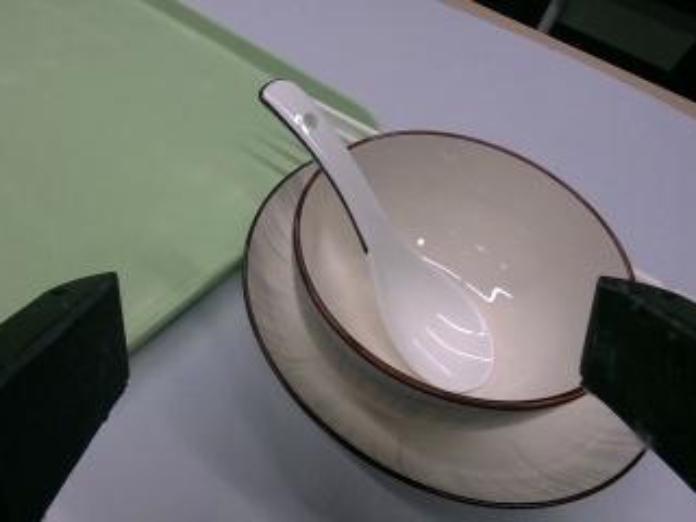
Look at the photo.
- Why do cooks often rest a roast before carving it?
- Resting helps the meat keep more of its juices when it is cut.
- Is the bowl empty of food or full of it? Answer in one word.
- Empty
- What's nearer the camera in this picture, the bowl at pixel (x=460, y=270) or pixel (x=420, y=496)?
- pixel (x=420, y=496)
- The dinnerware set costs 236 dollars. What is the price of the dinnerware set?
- The dinnerware set costs 236 dollars.
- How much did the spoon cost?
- I can't tell the spoon's price from the photo.
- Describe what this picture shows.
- A white spoon rests in a pale, brown-rimmed bowl on a matching plate, beside a green tray on a light table, with two dark gripper fingers at the edges.
